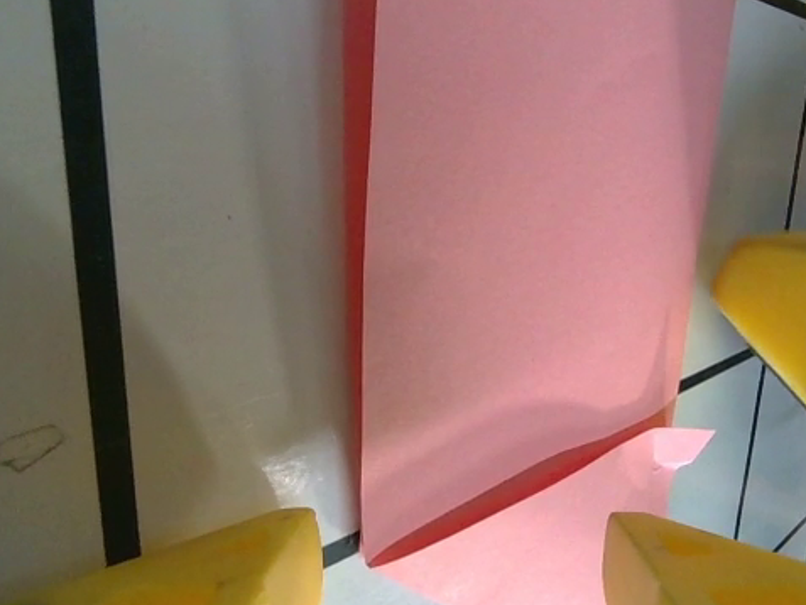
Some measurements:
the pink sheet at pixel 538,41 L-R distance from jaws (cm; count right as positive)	1.3
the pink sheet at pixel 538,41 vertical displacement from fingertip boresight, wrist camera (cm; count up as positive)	6.1
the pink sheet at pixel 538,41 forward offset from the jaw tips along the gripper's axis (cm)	5.0
